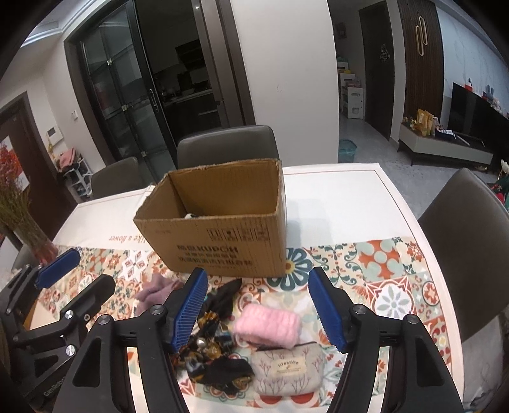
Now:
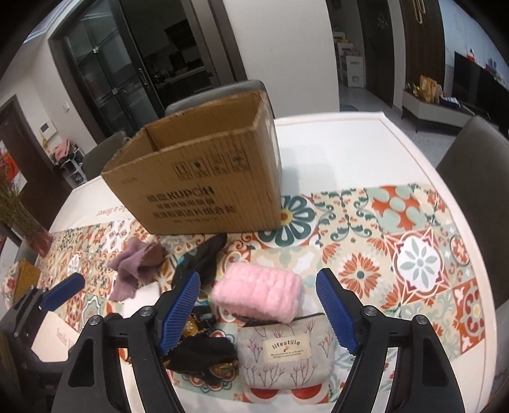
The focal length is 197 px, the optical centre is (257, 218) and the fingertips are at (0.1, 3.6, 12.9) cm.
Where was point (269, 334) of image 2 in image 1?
[276, 356]
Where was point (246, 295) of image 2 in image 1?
[261, 330]
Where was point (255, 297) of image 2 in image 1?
[269, 331]
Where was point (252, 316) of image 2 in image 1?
[263, 344]
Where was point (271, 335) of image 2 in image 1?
[277, 357]
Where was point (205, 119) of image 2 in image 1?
[225, 177]
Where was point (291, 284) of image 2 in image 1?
[294, 321]
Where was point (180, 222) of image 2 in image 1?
[203, 266]
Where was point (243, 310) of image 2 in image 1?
[257, 339]
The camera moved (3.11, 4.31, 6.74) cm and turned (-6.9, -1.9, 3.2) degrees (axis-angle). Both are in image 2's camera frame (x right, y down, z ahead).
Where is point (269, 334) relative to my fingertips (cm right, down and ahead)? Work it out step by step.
Match in image 1: (276, 356)
Lens distortion: too large to triangulate
Depth ≈ 17.9 cm
Right of the camera ≈ 1.3 cm
Down from the camera ≈ 12.0 cm
From the fingertips = (right, down, depth) − fingertips = (1.3, 12.0, 17.9) − (0.1, 3.6, 12.9) = (1.2, 8.4, 5.0) cm
Between the fingers? no
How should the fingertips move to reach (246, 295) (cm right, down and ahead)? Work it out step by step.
Match in image 1: (261, 330)
Lens distortion: too large to triangulate
Depth ≈ 17.5 cm
Right of the camera ≈ -1.1 cm
Down from the camera ≈ 7.3 cm
From the fingertips = (right, down, depth) − fingertips = (-1.1, 7.3, 17.5) − (0.1, 3.6, 12.9) = (-1.2, 3.7, 4.6) cm
Between the fingers? no
